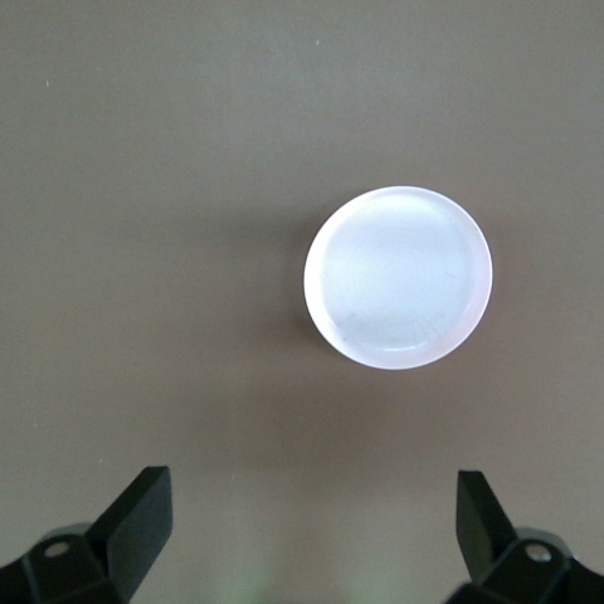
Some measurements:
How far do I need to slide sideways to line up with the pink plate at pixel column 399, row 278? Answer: 6.4 cm right.
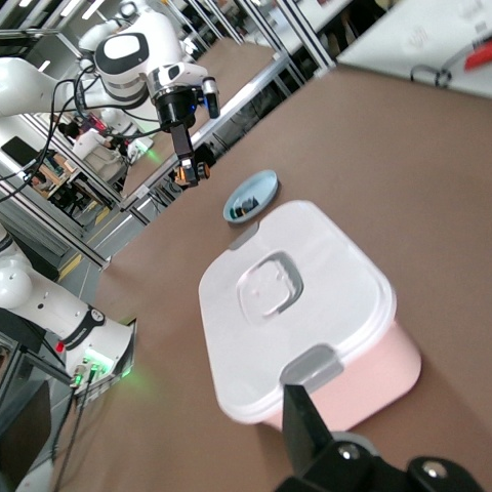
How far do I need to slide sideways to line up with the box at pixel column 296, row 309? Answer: 13.3 cm right.
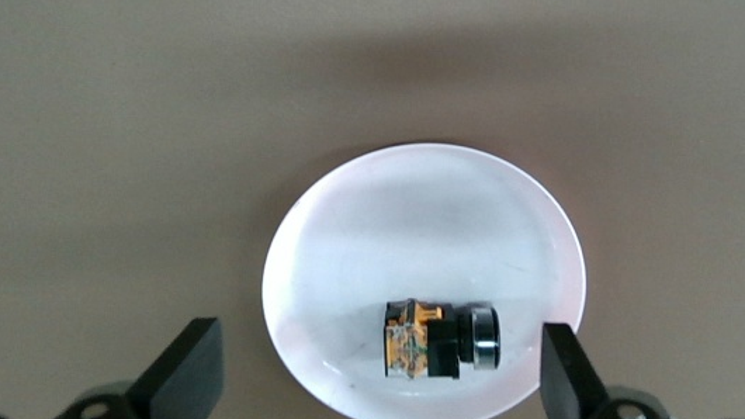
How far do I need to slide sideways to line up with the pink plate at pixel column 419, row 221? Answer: 1.1 cm right.
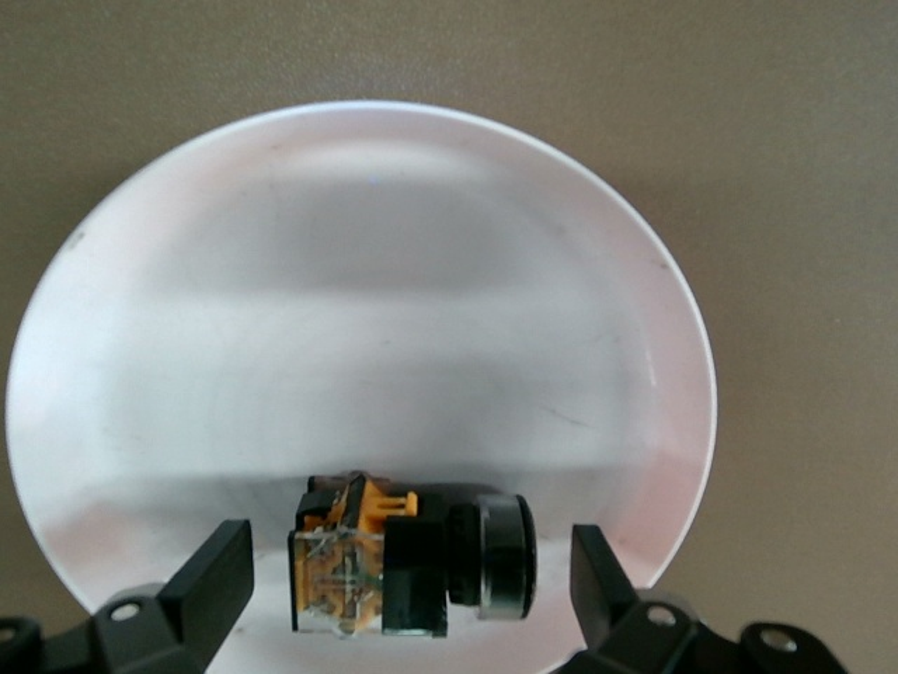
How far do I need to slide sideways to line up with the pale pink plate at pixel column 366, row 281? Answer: 1.2 cm left.
